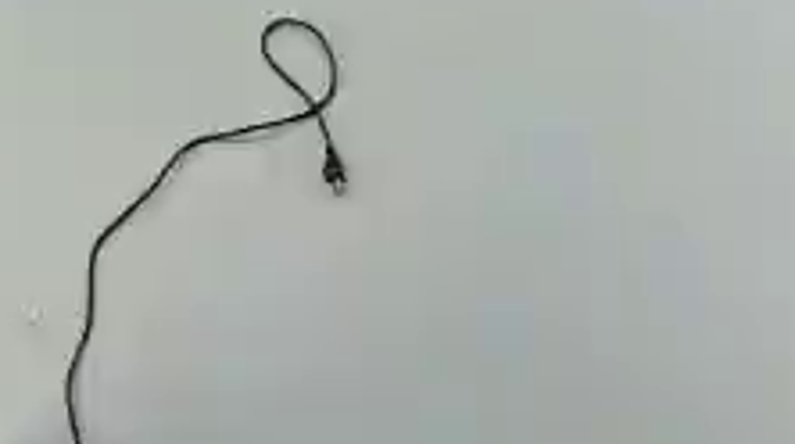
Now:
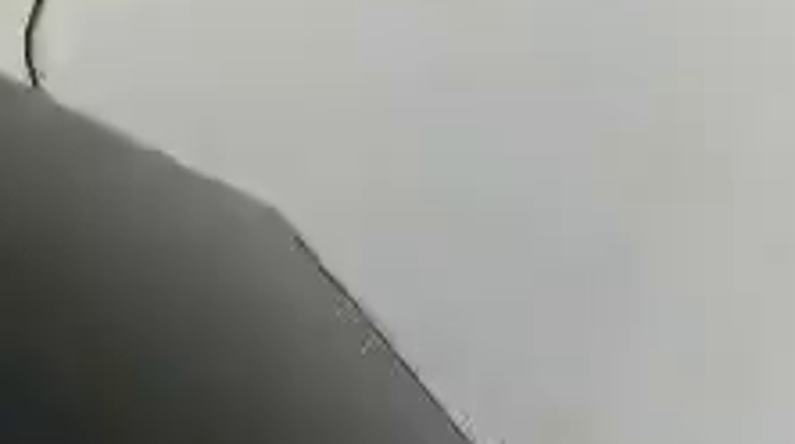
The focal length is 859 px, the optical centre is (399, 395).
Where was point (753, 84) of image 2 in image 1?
[710, 404]
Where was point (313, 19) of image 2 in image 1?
[319, 361]
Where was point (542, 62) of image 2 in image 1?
[522, 391]
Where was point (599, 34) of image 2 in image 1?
[569, 365]
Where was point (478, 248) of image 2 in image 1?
out of view
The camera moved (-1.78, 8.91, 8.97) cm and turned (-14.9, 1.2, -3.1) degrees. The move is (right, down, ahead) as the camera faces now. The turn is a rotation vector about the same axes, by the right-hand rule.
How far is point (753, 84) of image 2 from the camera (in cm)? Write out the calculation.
In image 1: (710, 404)
Lens distortion: small
With the camera's turn undone = (710, 404) rotated by (14.9, -1.2, 3.1) degrees = (704, 194)
Disparity in y = 194 − 84 = 110 px
Pixels from centre = 194 − 395 = -201 px
Depth = (focal length × move down − pixels from centre × move ahead) / disparity = (859 × 8.91 − (-201) × 8.97) / 110 = (7653.69 − (-1802.97)) / 110 = 9456.66 / 110 = 86.0 cm
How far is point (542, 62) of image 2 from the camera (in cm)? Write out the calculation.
In image 1: (522, 391)
Lens distortion: small
With the camera's turn undone = (522, 391) rotated by (14.9, -1.2, 3.1) degrees = (514, 169)
Disparity in y = 169 − 62 = 107 px
Pixels from centre = 169 − 395 = -226 px
Depth = (focal length × move down − pixels from centre × move ahead) / disparity = (859 × 8.91 − (-226) × 8.97) / 107 = (7653.69 − (-2027.22)) / 107 = 9680.91 / 107 = 90.5 cm
